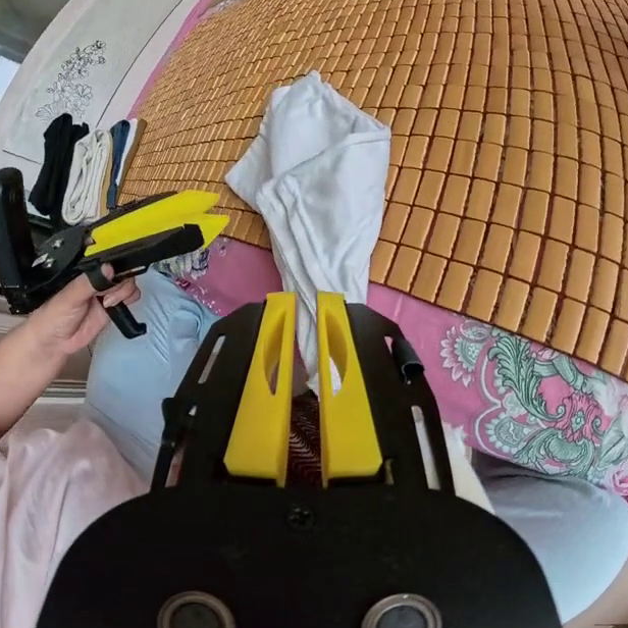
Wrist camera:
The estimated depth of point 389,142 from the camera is 23.8 cm.
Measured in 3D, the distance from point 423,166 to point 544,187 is 10.5 cm.
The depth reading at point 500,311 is 18.1 cm.
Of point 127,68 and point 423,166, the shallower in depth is point 423,166.
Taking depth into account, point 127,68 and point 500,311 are 135.0 cm apart.
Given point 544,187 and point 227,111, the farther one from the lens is point 227,111.
